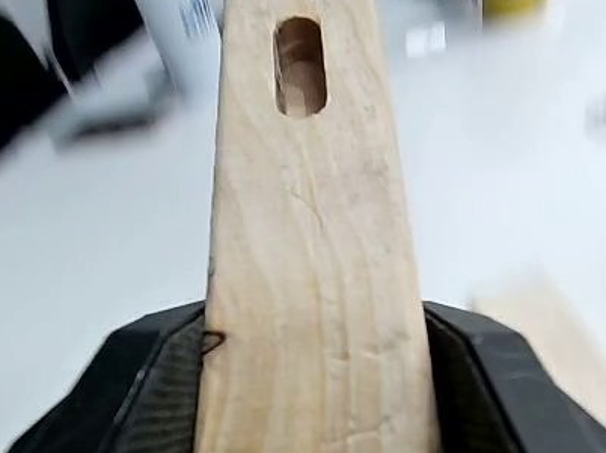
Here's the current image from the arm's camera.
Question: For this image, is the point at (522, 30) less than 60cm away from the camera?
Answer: yes

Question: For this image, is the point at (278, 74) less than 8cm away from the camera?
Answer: no

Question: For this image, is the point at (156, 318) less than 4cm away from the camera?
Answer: no

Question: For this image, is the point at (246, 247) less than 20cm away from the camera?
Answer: yes

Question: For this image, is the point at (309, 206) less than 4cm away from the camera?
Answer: no

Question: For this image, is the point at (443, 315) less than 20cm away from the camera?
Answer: yes

